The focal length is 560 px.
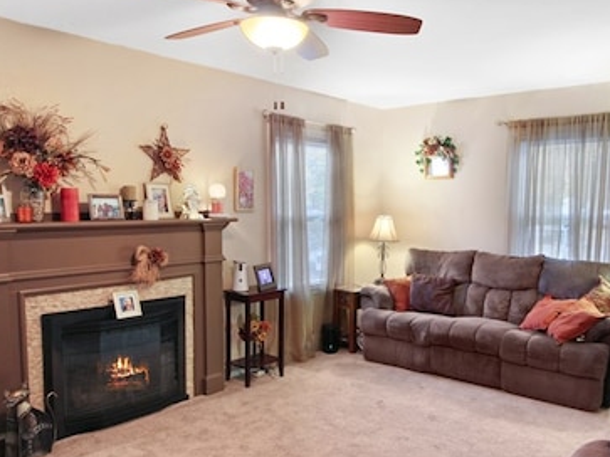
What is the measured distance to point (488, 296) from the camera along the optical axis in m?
4.96

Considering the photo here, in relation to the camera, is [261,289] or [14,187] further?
[261,289]

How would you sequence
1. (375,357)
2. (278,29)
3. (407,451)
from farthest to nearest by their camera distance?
(375,357) > (407,451) > (278,29)

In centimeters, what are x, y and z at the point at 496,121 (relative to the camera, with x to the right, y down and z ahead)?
(188, -104, 539)

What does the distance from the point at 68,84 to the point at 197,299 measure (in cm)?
171

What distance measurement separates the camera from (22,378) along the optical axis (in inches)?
136

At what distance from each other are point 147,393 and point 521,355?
280 centimetres

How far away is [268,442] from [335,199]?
2753 millimetres

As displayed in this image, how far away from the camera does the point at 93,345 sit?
12.4ft

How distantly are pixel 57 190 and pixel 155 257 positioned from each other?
0.75 m

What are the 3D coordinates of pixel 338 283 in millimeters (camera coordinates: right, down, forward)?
(356, 566, 5717)

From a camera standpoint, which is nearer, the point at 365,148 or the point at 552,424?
the point at 552,424

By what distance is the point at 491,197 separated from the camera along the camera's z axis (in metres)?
5.45

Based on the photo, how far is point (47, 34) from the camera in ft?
12.2

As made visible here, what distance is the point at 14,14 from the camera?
11.3ft

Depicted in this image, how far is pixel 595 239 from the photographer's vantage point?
4656 mm

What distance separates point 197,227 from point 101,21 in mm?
1511

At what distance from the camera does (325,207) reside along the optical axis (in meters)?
5.54

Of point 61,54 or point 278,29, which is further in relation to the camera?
point 61,54

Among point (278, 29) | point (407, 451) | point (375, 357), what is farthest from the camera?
point (375, 357)

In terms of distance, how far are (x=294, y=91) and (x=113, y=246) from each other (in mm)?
2284

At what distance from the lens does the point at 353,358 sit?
5.31 m

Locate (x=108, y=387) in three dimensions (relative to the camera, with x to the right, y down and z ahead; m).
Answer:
(-1.31, 1.07, 3.85)
